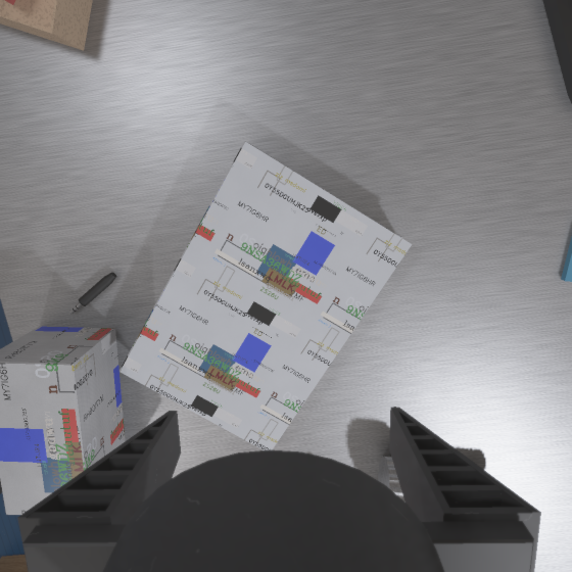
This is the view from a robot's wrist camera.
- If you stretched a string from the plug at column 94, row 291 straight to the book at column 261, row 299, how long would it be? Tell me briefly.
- roughly 13.7 centimeters
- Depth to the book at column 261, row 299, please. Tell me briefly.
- It's 32.8 centimeters away.
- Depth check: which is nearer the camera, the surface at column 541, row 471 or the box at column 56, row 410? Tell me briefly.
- The box at column 56, row 410 is closer to the camera.
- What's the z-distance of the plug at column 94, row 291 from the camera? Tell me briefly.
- Approximately 35.6 centimeters.
